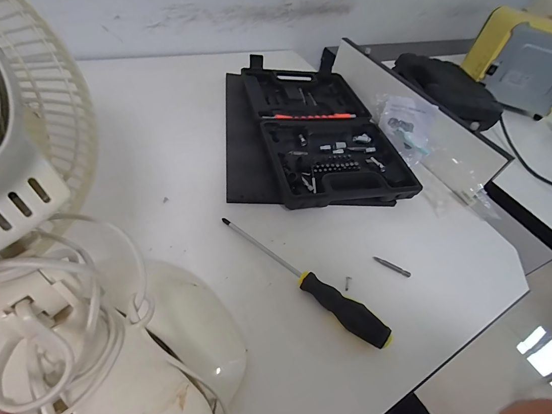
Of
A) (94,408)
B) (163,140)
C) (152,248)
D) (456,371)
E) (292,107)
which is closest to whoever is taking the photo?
(94,408)

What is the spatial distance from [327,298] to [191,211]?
195mm

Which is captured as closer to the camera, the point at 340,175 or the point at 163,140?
the point at 340,175

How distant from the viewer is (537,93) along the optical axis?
64.8 cm

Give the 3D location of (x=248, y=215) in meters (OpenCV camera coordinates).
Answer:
(-0.035, 0.011, 0.379)

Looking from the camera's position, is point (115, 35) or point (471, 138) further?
point (115, 35)

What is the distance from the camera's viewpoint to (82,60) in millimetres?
542

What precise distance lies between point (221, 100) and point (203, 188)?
0.215 metres

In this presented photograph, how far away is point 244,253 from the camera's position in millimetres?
348

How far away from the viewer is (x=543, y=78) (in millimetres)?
632

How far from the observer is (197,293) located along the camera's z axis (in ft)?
0.930

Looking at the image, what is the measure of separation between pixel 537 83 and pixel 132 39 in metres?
0.856

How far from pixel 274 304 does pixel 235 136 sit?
0.271m

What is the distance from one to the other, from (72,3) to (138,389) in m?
0.604

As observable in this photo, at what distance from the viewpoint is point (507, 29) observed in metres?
0.604

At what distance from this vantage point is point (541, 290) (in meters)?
1.629

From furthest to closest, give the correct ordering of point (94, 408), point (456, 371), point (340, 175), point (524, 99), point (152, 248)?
point (456, 371), point (524, 99), point (340, 175), point (152, 248), point (94, 408)

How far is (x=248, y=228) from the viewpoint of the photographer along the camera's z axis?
366 mm

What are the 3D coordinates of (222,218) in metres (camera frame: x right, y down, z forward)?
(-0.066, 0.014, 0.372)

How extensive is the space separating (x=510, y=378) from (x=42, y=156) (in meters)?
1.990

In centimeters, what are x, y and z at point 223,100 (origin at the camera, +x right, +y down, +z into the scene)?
(-9.3, -19.1, 53.6)

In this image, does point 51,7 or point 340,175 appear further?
point 51,7

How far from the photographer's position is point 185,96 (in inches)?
21.04
